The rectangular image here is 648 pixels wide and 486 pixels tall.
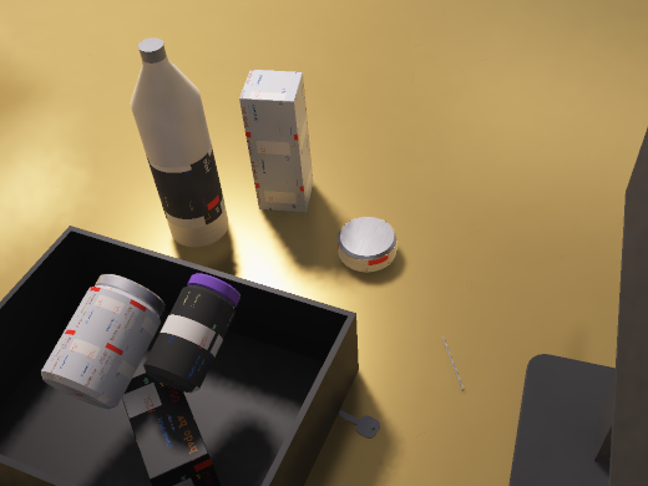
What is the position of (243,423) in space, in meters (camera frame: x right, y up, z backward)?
(-0.097, -0.219, -0.889)

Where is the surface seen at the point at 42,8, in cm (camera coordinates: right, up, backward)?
(-58.5, 49.0, -159.1)

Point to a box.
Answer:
(168, 441)

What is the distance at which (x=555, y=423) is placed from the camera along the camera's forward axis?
0.852 m

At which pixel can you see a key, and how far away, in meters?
[363, 424], 0.877 meters

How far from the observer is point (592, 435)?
2.749 feet

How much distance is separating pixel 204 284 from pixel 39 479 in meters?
0.254

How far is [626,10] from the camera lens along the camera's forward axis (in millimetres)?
1482

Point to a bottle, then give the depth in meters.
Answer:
(178, 148), 0.963 meters

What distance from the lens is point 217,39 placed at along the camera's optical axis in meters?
1.479

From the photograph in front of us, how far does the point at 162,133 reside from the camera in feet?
3.094

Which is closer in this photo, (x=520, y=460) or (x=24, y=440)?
(x=520, y=460)

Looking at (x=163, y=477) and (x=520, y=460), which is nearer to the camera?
(x=163, y=477)

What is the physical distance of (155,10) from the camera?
1564 mm

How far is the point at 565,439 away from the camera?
837 mm

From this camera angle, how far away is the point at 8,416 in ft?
3.011

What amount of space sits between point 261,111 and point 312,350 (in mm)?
330

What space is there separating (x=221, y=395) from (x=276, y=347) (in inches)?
3.77

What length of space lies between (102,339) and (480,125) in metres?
0.753
